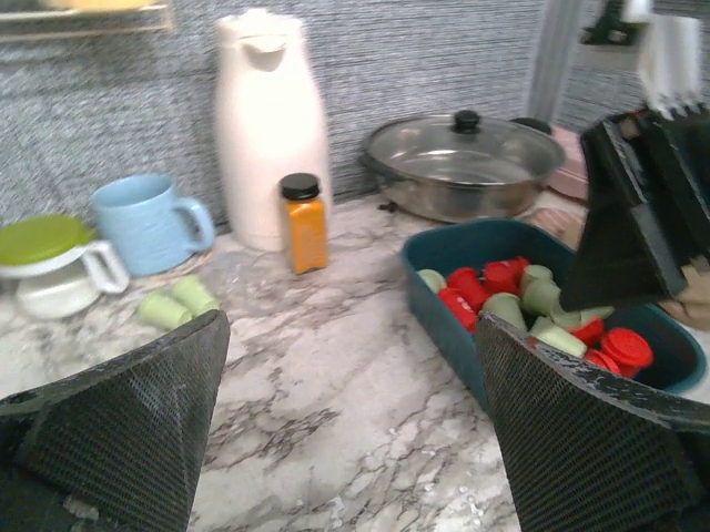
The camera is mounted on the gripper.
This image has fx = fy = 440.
How far off is pixel [133, 114] from whoever took this picture? Round it. Roughly 52 centimeters.
Where along the depth axis is pixel [635, 20], counting from the camera? Round it. 22 centimeters from the camera.
Pixel [164, 192] — depth? Round it. I'd say 47 centimeters.
Is pixel [266, 469] at a shallower depth than pixel [332, 31]? Write 1 for yes and 0 for no. 1
Pixel [297, 396] and pixel [164, 192]: distance? Round it. Roughly 27 centimeters.
